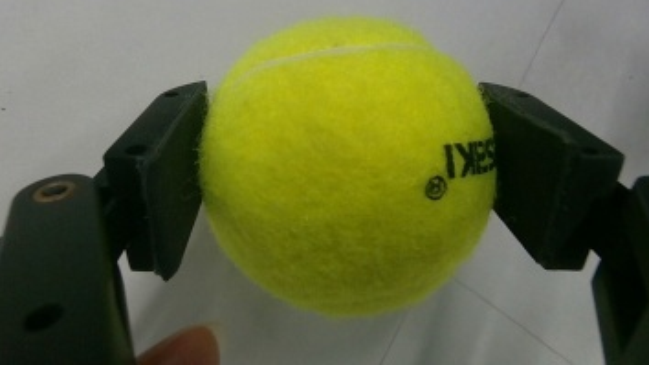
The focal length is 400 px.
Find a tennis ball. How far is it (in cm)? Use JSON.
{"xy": [349, 173], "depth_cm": 7.2}
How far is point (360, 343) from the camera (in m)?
0.118
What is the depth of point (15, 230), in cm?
6.3
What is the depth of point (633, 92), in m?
0.175
